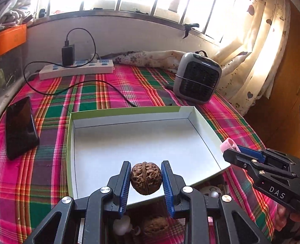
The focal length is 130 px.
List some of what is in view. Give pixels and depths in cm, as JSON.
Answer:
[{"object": "plaid cloth", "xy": [39, 178], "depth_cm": 11.9}]

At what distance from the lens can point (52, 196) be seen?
11.0cm

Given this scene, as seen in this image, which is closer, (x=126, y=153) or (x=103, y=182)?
(x=103, y=182)

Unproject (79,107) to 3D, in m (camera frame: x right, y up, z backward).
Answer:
(-0.143, 0.032, -0.238)

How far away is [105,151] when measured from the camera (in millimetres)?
181

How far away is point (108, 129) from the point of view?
0.214m

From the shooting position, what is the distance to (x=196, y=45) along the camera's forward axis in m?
0.530

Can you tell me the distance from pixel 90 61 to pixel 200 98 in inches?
13.63

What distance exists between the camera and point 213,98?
441 millimetres

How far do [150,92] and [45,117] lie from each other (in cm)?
26.2

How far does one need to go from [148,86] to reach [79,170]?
0.294 meters

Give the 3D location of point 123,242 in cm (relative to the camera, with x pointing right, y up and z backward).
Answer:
(-2.8, -13.4, -9.7)

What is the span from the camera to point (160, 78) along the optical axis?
1.441 ft

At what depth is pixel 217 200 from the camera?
0.066 meters

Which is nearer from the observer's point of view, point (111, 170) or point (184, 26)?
point (111, 170)

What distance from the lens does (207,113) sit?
0.337m

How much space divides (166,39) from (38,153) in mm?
579

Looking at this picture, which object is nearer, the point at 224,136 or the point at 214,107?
the point at 224,136
